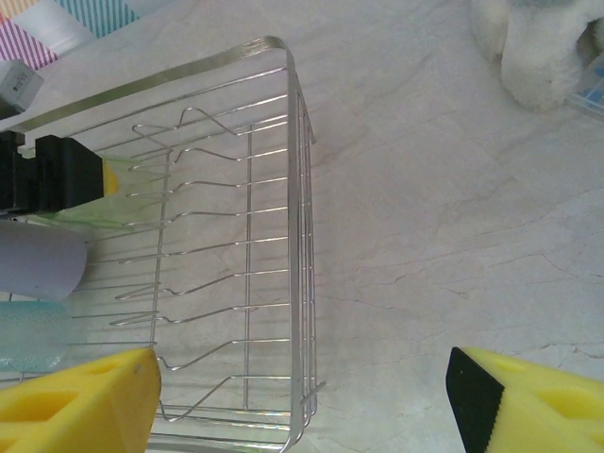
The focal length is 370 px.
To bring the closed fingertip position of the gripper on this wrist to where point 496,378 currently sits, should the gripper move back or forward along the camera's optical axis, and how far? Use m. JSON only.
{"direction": "back", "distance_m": 0.021}

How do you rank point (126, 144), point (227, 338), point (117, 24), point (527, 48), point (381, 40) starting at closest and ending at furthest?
point (527, 48) → point (227, 338) → point (381, 40) → point (126, 144) → point (117, 24)

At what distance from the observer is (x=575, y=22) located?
0.248m

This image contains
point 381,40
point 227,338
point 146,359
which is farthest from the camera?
point 381,40

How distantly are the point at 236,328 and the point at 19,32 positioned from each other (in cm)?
60.9

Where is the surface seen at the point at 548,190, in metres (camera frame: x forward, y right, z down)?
(0.290, 0.199, -0.030)

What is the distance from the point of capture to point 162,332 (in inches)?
15.60

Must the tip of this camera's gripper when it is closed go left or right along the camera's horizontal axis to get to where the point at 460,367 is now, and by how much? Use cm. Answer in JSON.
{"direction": "right", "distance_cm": 3.7}

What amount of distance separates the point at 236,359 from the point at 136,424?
0.939ft

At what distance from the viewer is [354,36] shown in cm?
40.4

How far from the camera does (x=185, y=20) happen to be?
1.724 ft

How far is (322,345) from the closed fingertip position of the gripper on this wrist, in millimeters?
244

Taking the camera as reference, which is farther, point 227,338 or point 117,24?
point 117,24

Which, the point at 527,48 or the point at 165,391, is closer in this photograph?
the point at 527,48

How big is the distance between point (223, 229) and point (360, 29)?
265 millimetres

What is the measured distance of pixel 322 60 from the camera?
0.411 m

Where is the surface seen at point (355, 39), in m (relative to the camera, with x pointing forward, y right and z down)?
(0.402, 0.063, -0.206)

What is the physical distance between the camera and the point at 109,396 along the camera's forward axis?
71 mm

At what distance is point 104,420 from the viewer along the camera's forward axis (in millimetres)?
69

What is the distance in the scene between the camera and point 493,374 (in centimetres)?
7.4

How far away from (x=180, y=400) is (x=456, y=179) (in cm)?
33.5

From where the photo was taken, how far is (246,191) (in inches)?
15.84

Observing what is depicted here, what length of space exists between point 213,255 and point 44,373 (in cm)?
26.0

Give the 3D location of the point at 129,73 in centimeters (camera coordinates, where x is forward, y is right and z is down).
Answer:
(54.3, -24.8, -22.8)

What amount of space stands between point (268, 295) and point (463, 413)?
0.284 m

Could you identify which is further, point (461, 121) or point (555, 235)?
point (461, 121)

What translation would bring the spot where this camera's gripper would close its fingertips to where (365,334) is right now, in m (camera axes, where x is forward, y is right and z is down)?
(0.223, 0.057, 0.056)
